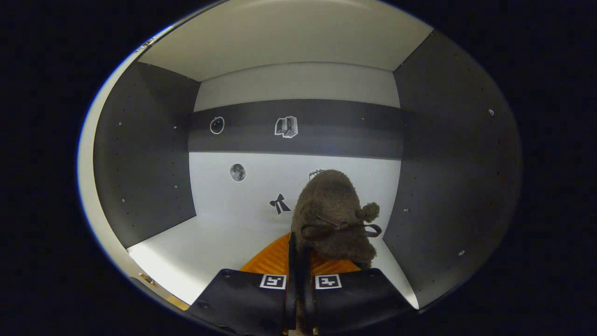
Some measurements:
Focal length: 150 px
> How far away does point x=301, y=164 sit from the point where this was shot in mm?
I'd say 280 millimeters.
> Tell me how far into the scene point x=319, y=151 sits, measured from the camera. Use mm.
Approximately 272 millimeters.
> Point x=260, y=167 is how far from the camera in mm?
The depth is 292 millimeters.
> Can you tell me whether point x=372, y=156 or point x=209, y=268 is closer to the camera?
Point x=209, y=268 is nearer.
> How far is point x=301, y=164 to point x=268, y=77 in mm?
Just about 235 millimeters.
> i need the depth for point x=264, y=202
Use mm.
It's 301 millimeters away.
